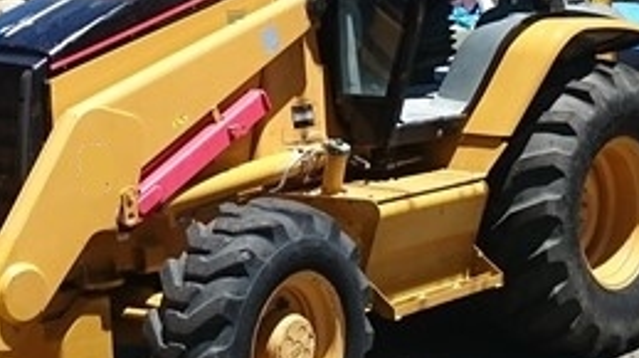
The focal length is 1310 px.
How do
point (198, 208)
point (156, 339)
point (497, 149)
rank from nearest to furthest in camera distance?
1. point (156, 339)
2. point (198, 208)
3. point (497, 149)

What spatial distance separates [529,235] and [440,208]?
50cm

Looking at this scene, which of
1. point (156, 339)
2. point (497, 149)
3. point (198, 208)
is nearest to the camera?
point (156, 339)

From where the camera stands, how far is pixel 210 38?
4.71 meters

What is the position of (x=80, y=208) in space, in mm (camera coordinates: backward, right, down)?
(-4094, -755, 95)

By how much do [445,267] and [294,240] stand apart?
4.15 ft

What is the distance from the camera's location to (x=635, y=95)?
5953mm

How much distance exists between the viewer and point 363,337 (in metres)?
4.53

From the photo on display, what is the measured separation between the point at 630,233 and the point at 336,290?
88.5 inches

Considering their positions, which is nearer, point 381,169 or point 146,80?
point 146,80

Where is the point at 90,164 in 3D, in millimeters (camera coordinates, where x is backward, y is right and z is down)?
(-4125, -730, -46)

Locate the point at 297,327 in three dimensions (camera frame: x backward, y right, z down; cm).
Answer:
(-434, -8, 48)

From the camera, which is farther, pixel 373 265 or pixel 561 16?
pixel 561 16

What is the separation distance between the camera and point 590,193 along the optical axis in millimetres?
6180

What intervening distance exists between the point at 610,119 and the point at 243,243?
7.52 ft

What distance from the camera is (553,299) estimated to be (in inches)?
217

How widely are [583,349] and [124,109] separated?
2.48 m

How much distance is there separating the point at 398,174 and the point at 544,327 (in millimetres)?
877

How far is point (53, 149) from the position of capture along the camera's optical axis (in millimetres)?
4054

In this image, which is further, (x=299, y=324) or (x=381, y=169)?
(x=381, y=169)

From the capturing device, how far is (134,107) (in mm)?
4325

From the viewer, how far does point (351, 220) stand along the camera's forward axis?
4.85m

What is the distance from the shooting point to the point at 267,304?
13.7 ft
